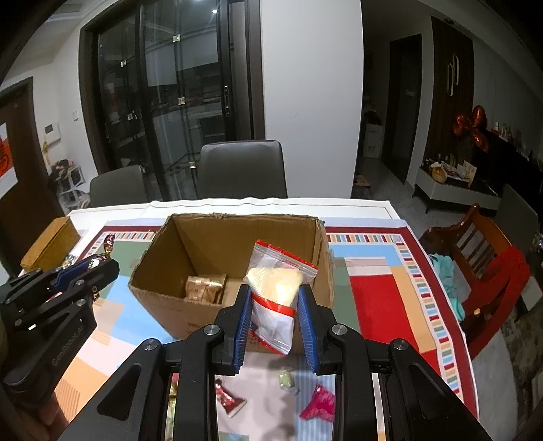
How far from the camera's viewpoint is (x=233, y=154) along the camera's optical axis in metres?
0.838

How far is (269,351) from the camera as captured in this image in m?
0.272

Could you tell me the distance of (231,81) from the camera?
1.054 m

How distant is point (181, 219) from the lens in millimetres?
308

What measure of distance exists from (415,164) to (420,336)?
2507mm

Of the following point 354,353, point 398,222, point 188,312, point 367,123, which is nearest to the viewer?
point 354,353

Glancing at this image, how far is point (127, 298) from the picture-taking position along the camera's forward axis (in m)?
0.351

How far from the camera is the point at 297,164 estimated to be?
1.319 meters

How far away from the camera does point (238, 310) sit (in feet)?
0.304

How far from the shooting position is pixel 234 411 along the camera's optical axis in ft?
0.667

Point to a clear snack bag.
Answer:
(275, 292)

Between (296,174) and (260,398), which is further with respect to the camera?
(296,174)

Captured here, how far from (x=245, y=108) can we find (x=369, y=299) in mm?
1297

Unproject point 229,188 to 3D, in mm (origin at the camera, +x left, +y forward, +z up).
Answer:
(195, 874, 193)

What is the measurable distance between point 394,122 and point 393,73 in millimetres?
815

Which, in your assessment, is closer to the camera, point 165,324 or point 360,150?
point 165,324

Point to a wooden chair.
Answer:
(485, 258)

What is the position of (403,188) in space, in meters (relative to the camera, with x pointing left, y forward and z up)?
(-1.670, 2.300, 0.585)

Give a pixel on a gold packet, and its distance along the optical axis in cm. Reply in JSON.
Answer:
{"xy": [205, 288], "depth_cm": 32.4}

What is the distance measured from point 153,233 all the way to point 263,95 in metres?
1.002
